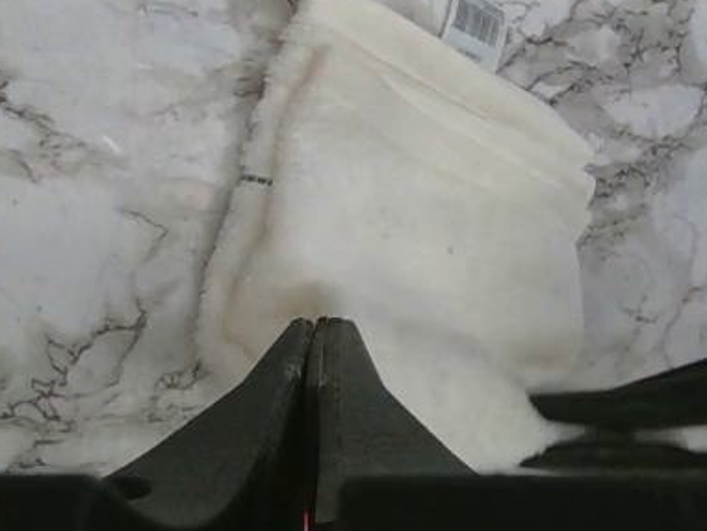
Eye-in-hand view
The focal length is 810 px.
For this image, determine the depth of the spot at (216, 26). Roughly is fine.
Around 0.26m.
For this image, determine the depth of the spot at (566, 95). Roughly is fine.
Around 0.35m.
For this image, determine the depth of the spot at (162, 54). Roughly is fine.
Around 0.25m.
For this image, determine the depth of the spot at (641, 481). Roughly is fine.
Around 0.03m.
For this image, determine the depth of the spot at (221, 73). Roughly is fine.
Around 0.26m.
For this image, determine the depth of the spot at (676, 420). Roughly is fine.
Around 0.22m.
